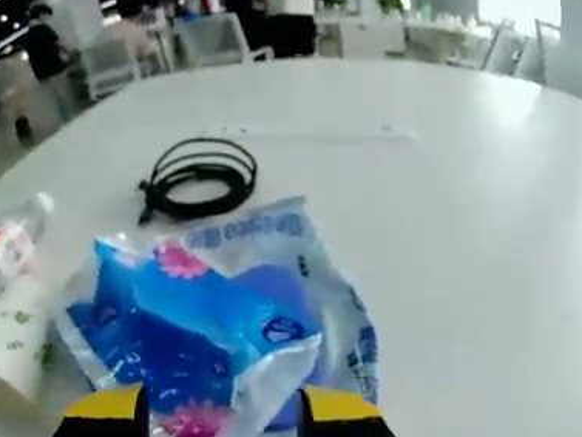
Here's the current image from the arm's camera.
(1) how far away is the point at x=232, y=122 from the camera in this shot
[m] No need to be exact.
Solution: 0.48 meters
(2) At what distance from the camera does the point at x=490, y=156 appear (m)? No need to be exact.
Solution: 0.36 meters
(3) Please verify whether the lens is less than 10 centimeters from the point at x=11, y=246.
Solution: no
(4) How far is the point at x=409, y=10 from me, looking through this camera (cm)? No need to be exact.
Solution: 269 centimeters
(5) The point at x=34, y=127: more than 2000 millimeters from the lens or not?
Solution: yes
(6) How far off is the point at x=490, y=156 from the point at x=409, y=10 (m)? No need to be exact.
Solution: 3.26 meters
